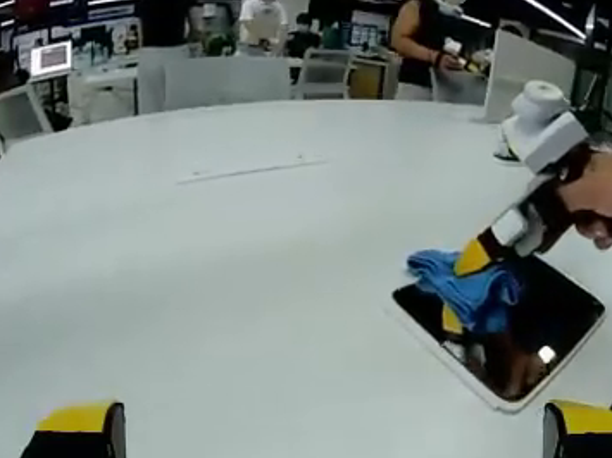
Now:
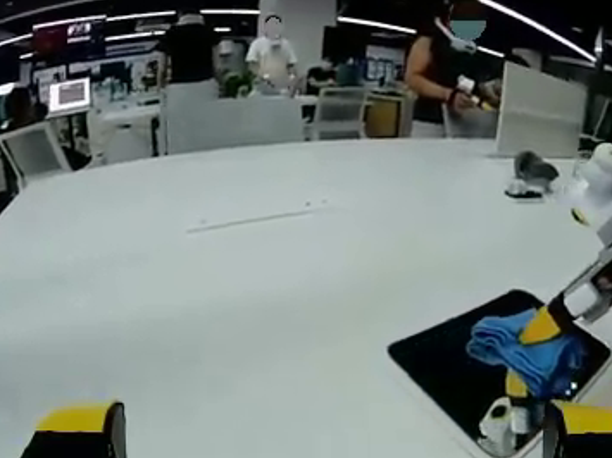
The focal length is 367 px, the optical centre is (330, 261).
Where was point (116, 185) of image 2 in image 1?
[102, 142]
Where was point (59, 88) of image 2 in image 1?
[41, 52]
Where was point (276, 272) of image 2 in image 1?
[270, 222]
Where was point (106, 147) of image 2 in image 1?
[87, 109]
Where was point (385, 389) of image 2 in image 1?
[387, 335]
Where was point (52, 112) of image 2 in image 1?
[34, 76]
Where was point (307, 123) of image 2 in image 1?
[292, 84]
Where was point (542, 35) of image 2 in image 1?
[532, 8]
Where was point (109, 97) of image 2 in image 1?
[89, 61]
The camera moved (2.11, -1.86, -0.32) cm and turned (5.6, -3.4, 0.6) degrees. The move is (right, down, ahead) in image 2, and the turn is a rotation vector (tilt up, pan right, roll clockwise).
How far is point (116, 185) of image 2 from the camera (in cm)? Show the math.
Same point in image 1: (102, 142)
Lens distortion: too large to triangulate
Estimated depth ≈ 87.7 cm
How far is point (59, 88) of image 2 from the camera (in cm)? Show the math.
Same point in image 1: (41, 52)
Lens distortion: too large to triangulate
Estimated depth ≈ 189.4 cm
